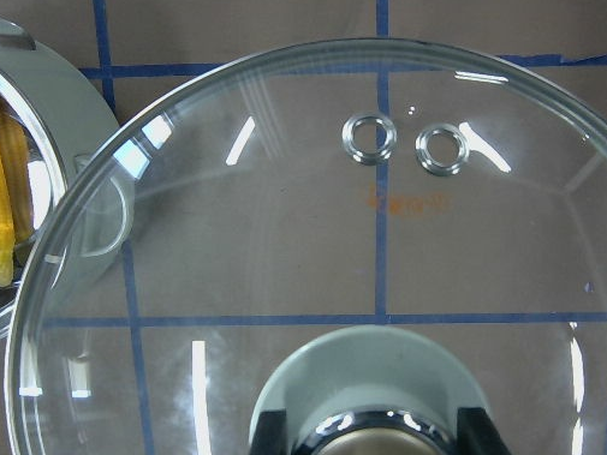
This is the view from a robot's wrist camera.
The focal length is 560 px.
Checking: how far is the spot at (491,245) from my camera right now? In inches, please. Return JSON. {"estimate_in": 19.7}
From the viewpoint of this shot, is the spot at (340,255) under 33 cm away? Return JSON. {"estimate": false}
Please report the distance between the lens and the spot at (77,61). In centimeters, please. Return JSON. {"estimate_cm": 49.9}
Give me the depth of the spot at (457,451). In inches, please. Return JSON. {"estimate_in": 5.2}
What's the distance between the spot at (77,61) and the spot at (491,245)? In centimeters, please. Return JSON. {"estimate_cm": 40.4}
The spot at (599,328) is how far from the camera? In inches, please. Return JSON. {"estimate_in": 18.6}
